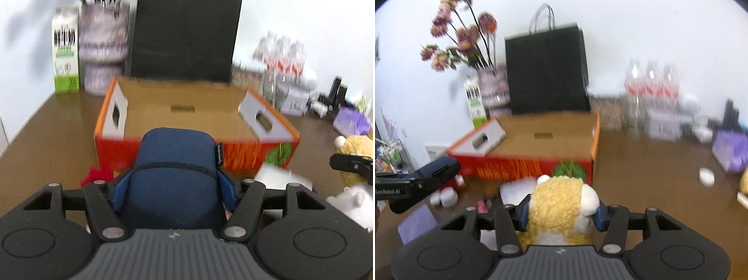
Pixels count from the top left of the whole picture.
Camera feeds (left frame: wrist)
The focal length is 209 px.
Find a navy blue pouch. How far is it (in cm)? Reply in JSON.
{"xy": [177, 174], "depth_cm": 12.1}
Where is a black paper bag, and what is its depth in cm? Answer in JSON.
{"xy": [185, 32], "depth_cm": 47.1}
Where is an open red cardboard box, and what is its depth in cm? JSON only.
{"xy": [196, 112], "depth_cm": 49.4}
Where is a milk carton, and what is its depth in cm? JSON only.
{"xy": [65, 51], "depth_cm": 46.9}
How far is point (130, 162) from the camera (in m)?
0.275
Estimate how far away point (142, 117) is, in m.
0.445
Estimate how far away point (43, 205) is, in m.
0.077
